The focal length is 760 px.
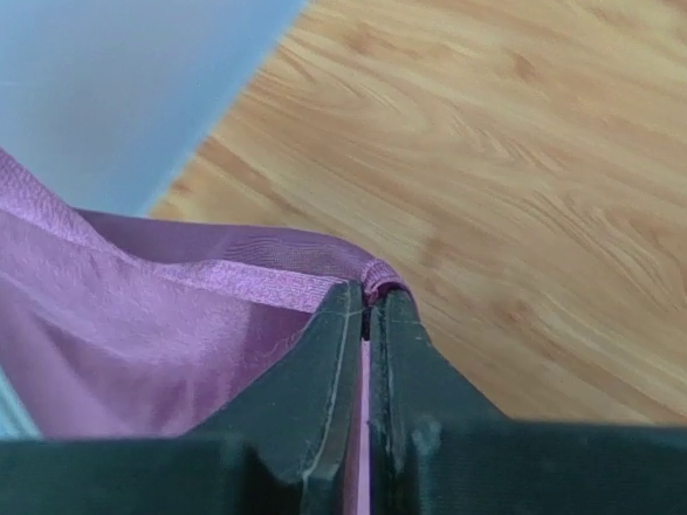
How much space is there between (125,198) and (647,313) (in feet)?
1.896

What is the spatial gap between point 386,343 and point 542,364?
17.81 inches

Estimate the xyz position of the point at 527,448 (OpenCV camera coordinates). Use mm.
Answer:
(8, 9, 34)

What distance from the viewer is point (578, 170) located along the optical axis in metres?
0.584

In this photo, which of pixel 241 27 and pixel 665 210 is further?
pixel 241 27

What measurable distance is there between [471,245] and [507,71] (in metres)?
0.167

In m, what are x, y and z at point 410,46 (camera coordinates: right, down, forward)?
(0.065, -0.206, 0.722)

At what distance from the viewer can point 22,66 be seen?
0.719m

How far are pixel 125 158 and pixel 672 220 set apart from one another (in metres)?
0.570

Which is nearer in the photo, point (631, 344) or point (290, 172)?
point (631, 344)

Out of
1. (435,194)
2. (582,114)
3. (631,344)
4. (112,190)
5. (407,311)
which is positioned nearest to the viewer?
(407,311)

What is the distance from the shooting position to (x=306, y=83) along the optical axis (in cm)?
77.1

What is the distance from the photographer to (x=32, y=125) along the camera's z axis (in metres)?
0.751

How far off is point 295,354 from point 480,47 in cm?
62.2

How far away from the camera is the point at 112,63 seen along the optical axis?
0.776 m

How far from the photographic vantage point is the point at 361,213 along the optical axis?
0.670 metres

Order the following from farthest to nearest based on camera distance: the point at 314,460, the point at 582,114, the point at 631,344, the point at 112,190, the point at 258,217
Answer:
the point at 112,190, the point at 258,217, the point at 582,114, the point at 631,344, the point at 314,460

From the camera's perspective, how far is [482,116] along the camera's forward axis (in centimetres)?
64.9

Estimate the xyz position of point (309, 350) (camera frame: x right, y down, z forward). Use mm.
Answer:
(-5, 13, 110)

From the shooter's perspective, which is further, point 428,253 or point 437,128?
point 437,128

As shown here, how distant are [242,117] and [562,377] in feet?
1.443

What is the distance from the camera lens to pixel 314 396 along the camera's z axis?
9.2 cm

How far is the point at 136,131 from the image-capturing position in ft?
2.719
